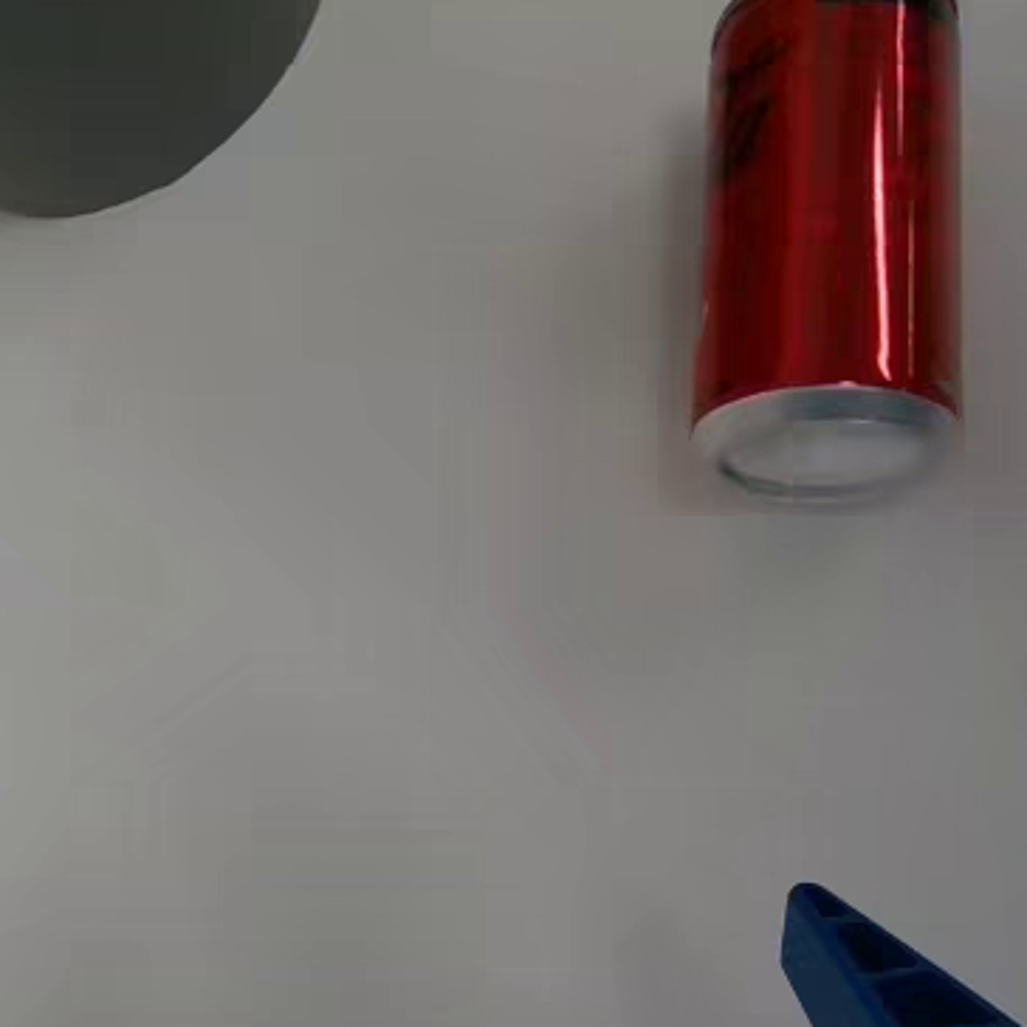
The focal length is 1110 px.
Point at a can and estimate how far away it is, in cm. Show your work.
Location: (828, 229)
Opposite edges: (706, 222), (960, 222)
Span in pixels = 960 − 706 = 254 px
True span ≈ 4.9 cm
Distance = focal length × true span ÷ span in pixels = 1110 × 4.9 ÷ 254 = 21.4 cm
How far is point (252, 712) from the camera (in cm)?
28.2
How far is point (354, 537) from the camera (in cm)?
28.5
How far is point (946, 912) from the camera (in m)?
0.21
